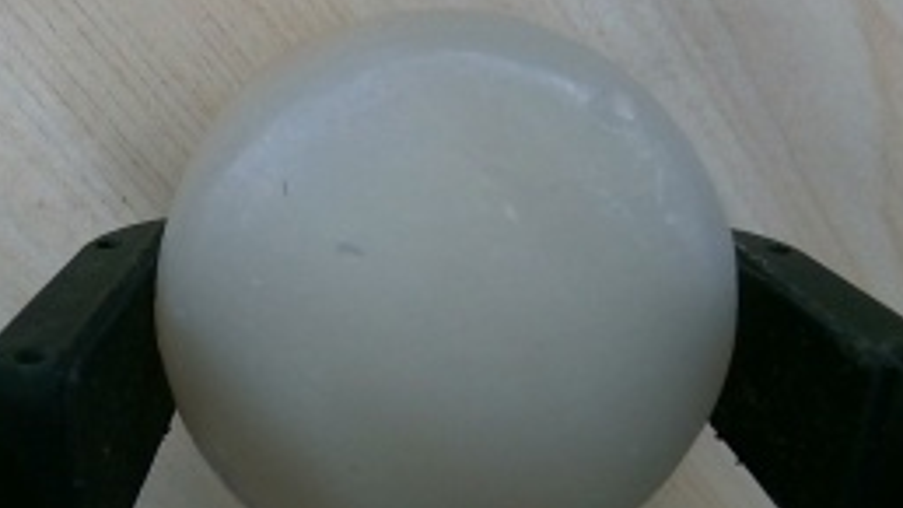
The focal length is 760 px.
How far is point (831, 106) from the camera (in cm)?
13.3
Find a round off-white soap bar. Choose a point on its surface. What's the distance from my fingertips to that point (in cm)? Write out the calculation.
Where the fingertips would meet: at (426, 268), depth ~ 11.2 cm
Round off-white soap bar: at (446, 296), depth ~ 7.4 cm
Forward = object depth - fingertip depth = 7.4 - 11.2 = -3.8 cm
Right of the fingertips ~ -0.1 cm
Down from the fingertips ~ 0.0 cm
Total distance = sqrt(forward**2 + right**2 + down**2) = sqrt((-3.8)**2 + (-0.1)**2 + 0.0**2) = 3.8 cm
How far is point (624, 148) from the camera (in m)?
0.074
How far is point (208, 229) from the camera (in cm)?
7.7
